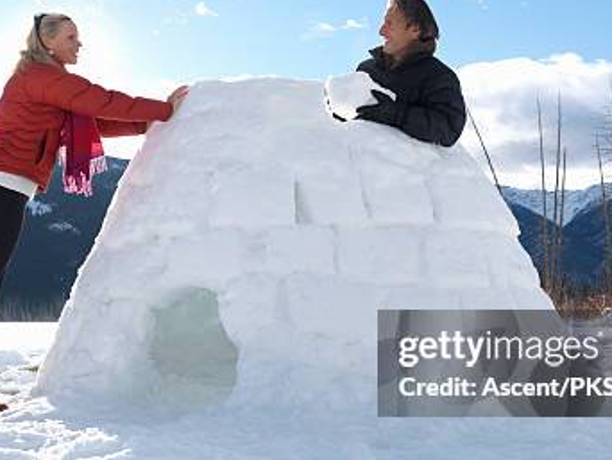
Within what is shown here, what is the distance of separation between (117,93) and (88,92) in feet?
0.53

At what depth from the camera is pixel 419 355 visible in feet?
11.1

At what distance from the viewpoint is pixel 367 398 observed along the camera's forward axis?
125 inches

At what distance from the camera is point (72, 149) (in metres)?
3.63

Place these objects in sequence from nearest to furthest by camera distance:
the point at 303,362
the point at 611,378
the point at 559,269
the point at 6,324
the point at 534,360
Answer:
the point at 303,362
the point at 534,360
the point at 611,378
the point at 559,269
the point at 6,324

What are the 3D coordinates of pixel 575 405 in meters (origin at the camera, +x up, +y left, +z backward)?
(-0.83, -1.28, -4.09)

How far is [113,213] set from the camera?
12.6ft

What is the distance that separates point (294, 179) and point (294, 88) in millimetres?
568

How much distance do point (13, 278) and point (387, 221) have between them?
63284mm

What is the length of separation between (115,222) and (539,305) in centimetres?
193

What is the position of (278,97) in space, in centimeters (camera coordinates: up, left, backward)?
(58, 12, -373)

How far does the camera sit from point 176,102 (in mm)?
3896

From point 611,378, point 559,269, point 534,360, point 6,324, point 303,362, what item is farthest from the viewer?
point 6,324

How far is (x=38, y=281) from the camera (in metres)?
61.5

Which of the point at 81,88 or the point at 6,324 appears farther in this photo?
the point at 6,324

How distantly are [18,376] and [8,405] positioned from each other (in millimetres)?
1582

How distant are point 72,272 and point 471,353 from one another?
213 feet

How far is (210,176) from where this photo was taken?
11.4 ft

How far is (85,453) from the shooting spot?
2608 mm

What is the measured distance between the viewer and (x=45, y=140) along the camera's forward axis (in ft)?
11.6

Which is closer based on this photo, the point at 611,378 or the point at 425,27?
the point at 425,27

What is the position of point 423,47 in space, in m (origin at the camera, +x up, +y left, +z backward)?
(0.79, -0.51, -3.70)

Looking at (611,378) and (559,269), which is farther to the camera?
(559,269)
